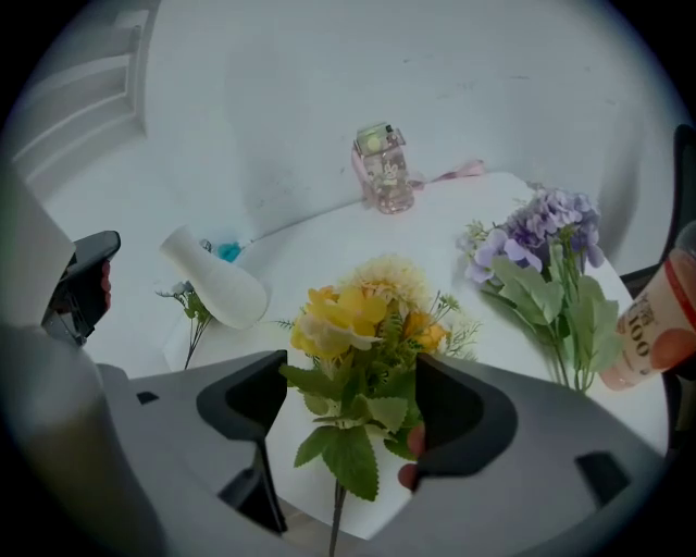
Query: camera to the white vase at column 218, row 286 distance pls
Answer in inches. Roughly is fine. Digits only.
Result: 9
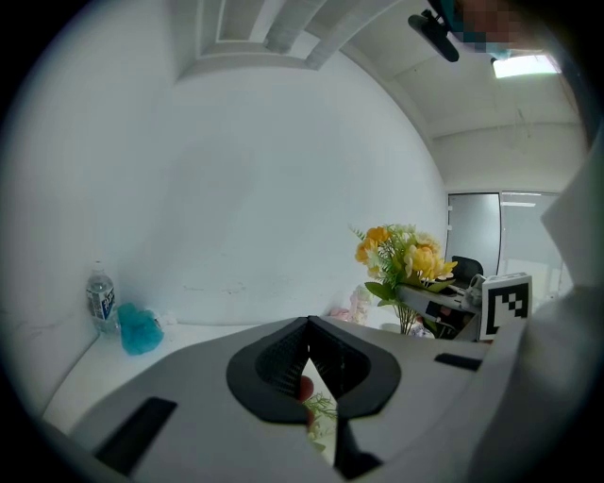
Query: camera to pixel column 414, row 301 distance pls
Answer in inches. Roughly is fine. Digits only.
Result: 6
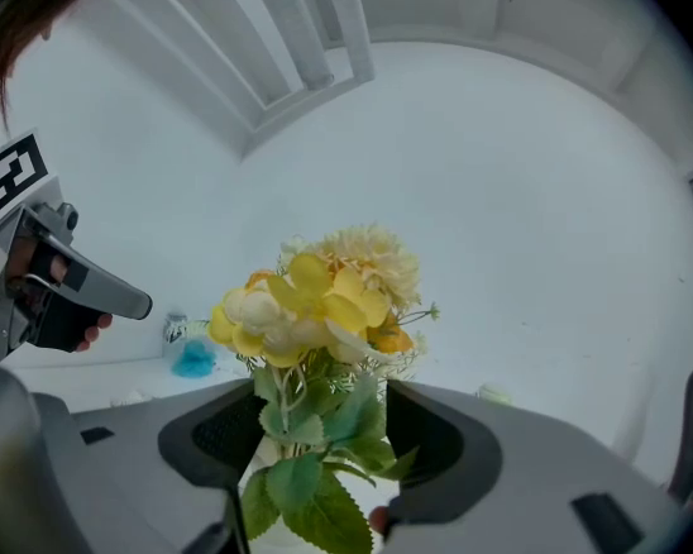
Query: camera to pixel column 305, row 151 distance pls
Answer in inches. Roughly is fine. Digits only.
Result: 24
